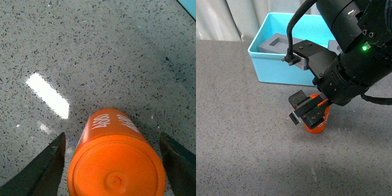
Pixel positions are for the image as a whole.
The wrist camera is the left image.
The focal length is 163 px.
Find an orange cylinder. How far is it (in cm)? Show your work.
Position in the image: (116, 163)
Endpoints: (75, 151), (155, 151)
Size in the image = 155 - 75 = 80 px
Actual size ≈ 3.6 cm
Depth = focal length * actual size / size in the image = 163 * 3.6 / 80 = 7.3 cm
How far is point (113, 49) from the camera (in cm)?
14.4
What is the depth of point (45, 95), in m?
0.15
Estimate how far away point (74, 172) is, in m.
0.07
